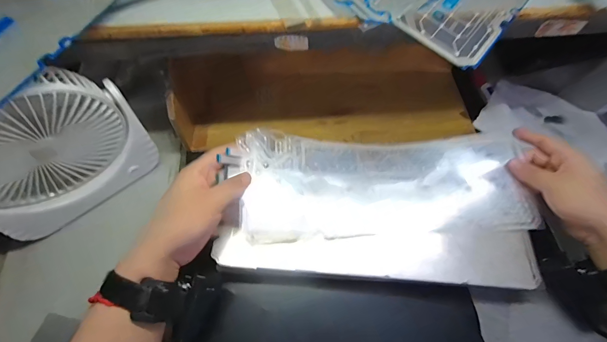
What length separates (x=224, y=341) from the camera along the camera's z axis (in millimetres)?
348

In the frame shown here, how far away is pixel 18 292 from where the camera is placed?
1.269ft

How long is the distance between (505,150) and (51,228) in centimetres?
60.5

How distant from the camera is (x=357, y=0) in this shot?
12.61 inches

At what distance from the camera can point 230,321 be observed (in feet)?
1.166

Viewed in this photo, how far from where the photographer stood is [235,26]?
315 mm

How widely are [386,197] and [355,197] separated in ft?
0.131

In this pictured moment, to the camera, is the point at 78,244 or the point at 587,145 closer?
the point at 78,244

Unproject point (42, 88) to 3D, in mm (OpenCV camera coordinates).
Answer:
(-236, -75, 287)

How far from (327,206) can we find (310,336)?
15.3cm

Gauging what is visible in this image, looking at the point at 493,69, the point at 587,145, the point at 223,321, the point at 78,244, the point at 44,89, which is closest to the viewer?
the point at 44,89

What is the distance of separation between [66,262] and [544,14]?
63.2cm

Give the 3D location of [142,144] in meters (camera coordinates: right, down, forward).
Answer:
(-0.215, -0.036, 0.427)

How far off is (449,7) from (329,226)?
0.874 ft

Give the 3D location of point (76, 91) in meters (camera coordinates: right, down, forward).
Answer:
(-0.223, -0.078, 0.312)

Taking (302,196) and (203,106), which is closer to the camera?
(302,196)

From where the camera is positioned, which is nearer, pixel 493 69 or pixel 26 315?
pixel 26 315

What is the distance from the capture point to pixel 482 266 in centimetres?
37.1

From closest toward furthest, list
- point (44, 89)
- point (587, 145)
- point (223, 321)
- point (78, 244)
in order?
point (44, 89), point (223, 321), point (78, 244), point (587, 145)

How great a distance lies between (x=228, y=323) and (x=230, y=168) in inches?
6.81

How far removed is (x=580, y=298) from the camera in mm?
374

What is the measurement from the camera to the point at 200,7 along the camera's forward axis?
1.052 ft

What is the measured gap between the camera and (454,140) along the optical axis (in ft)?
1.440
